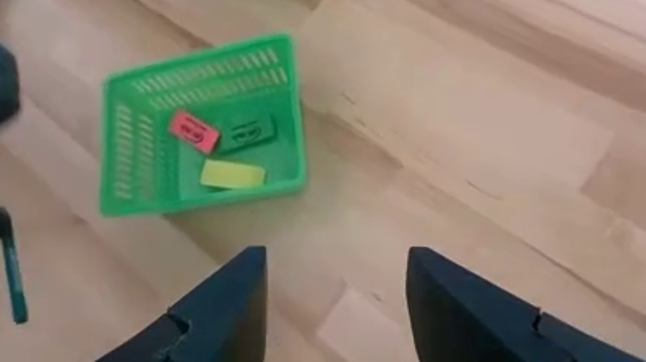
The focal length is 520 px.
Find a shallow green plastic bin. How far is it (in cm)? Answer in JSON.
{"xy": [151, 172], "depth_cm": 42.4}
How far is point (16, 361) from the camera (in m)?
0.42
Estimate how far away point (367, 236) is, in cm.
36.8
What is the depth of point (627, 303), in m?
0.31
